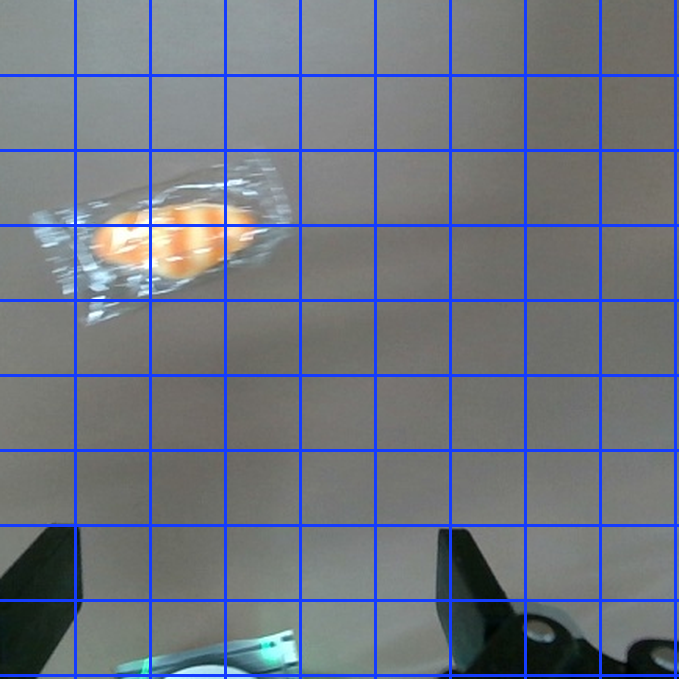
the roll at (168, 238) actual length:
19.7 cm
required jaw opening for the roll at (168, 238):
8.4 cm
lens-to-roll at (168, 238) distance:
47.8 cm
